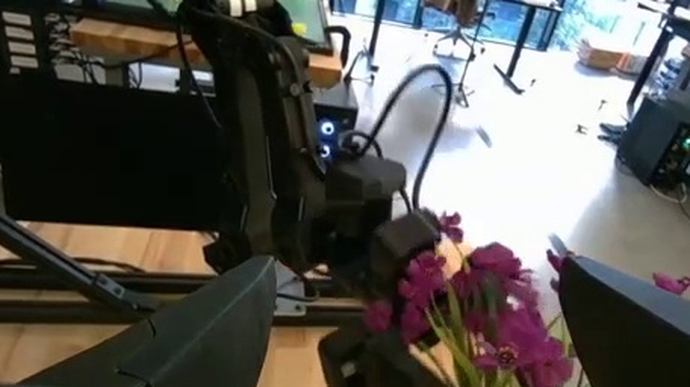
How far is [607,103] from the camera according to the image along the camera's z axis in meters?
4.116

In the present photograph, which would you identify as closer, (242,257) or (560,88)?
(242,257)

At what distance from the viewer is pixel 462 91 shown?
13.249 ft

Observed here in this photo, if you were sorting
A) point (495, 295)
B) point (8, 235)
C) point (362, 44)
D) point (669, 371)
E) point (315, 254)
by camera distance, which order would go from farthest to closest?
point (362, 44)
point (8, 235)
point (315, 254)
point (495, 295)
point (669, 371)

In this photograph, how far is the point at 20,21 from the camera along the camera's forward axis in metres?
1.486

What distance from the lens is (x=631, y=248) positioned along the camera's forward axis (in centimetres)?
250.8

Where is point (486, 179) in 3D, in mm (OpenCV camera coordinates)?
(842, -86, 2875)

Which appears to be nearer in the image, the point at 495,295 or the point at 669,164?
the point at 495,295

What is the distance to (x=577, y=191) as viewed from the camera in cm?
293.9

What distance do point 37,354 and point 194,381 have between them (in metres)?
0.611

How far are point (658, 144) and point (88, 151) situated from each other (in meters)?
3.160

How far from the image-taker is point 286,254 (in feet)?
1.627

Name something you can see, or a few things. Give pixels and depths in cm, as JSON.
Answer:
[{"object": "purple flowers", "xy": [484, 330], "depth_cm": 35.0}]

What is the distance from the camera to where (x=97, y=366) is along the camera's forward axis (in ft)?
0.207

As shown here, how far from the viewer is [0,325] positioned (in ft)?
1.940

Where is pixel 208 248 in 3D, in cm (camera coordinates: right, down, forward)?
(-16.3, 6.6, 60.4)

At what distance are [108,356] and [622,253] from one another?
2821mm

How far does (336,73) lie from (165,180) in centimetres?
63.8
